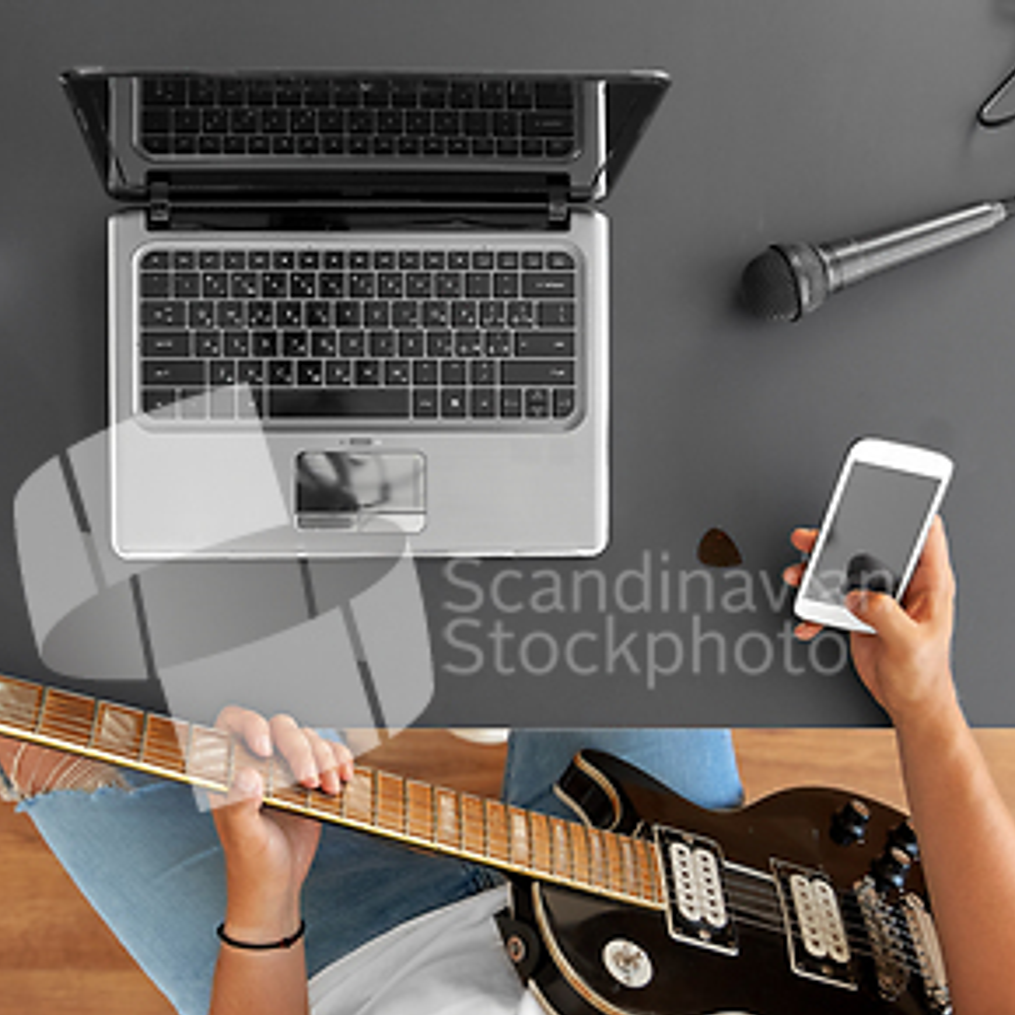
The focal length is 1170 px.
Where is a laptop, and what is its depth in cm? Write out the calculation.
Pixel: (358, 309)
Endpoints: (113, 330), (603, 295)
Apparent span = sqrt((603 - 113)^2 + (330 - 295)^2) = 491 px
Physical span: about 31.9 cm
Distance from the camera = focal length * physical span / apparent span = 1170 * 31.9 / 491 = 76.0 cm
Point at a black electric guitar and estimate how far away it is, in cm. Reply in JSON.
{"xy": [579, 911], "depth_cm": 82.4}
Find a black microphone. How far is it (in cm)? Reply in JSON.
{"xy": [852, 260], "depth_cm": 76.7}
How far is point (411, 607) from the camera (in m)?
0.783
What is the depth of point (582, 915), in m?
0.824
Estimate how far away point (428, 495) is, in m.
0.767
